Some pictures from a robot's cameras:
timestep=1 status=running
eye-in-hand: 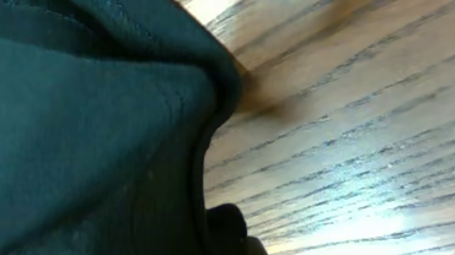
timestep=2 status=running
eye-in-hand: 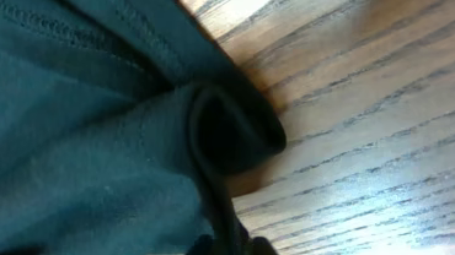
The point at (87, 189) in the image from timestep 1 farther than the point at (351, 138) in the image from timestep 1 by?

3.5 centimeters

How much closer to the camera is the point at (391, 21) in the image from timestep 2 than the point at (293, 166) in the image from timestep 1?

2.6 centimeters

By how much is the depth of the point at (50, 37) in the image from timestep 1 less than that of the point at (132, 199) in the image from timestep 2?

2.4 centimeters

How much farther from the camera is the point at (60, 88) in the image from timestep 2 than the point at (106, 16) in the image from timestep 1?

2.1 centimeters

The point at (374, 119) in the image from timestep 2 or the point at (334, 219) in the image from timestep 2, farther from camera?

the point at (334, 219) in the image from timestep 2

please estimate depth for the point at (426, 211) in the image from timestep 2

12.6 centimeters

